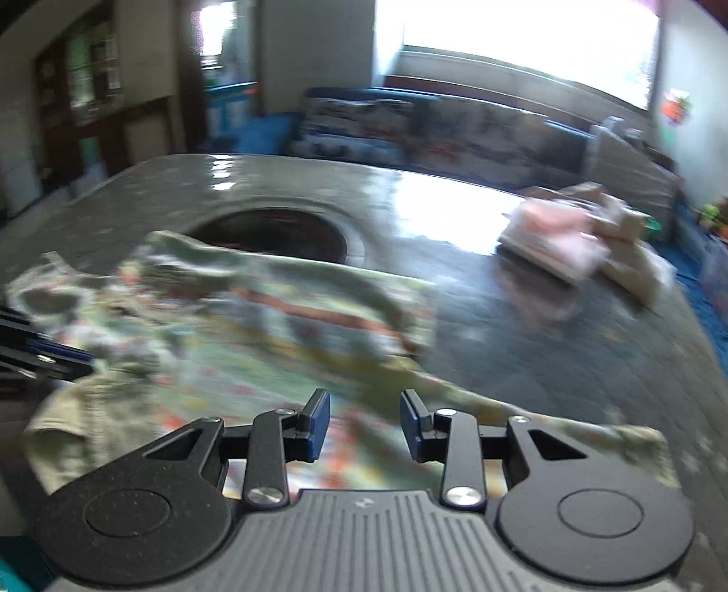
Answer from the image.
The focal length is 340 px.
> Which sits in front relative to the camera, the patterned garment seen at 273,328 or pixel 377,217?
The patterned garment seen at 273,328
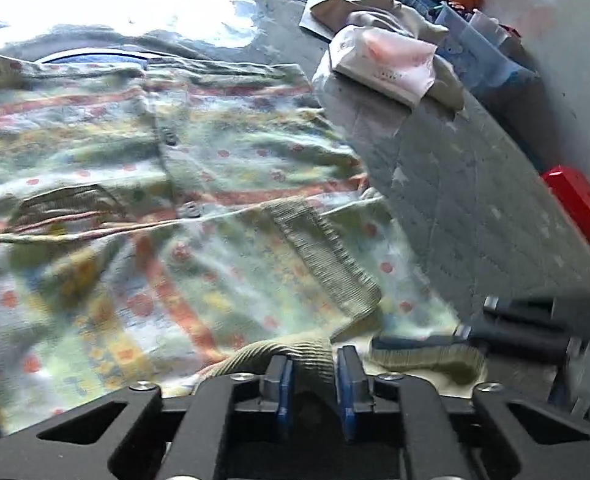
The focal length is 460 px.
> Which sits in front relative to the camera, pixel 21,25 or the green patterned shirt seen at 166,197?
The green patterned shirt seen at 166,197
